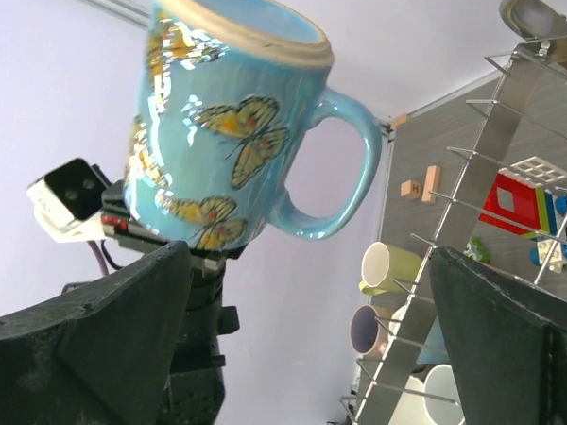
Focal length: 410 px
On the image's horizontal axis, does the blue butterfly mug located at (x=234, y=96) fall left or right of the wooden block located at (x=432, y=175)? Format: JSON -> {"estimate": "left"}
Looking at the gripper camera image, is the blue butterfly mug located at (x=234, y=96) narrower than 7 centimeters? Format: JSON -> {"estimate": false}
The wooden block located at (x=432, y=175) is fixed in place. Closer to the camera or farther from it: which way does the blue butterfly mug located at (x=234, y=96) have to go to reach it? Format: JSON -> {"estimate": "farther"}
